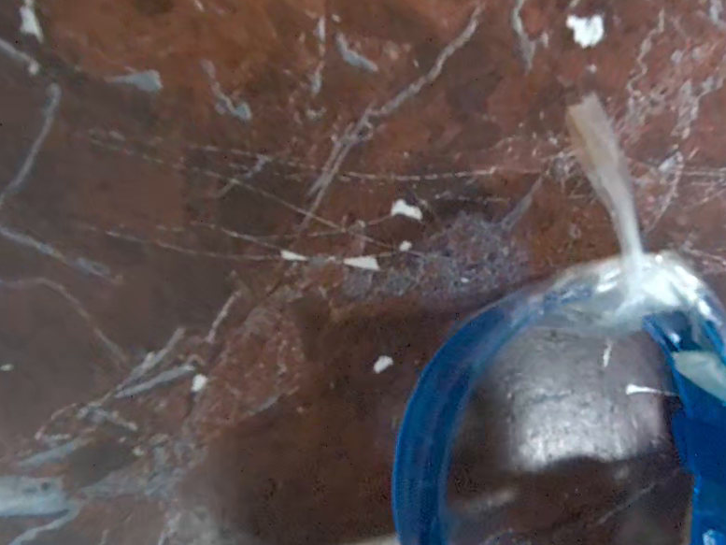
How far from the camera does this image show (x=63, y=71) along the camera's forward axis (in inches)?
4.07

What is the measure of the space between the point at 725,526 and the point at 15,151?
13.0 cm

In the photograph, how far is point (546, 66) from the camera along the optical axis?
10.4cm

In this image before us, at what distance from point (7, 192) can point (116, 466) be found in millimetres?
44

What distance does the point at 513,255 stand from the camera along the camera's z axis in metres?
0.109

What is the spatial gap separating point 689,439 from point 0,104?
125 mm

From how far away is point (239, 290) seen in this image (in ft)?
0.359

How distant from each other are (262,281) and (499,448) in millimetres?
52

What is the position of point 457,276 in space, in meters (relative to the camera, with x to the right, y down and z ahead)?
(0.017, 0.001, 0.110)

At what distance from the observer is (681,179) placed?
108 mm

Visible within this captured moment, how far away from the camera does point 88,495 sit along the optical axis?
0.115 meters

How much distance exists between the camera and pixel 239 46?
10.3 cm

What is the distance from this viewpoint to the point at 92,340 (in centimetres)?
11.0

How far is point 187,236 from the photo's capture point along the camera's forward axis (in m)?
0.108

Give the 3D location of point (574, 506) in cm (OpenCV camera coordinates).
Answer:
(4.2, 4.3, 11.8)

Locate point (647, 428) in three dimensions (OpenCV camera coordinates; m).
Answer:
(0.057, 0.029, 0.116)

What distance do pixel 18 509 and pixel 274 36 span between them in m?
0.084
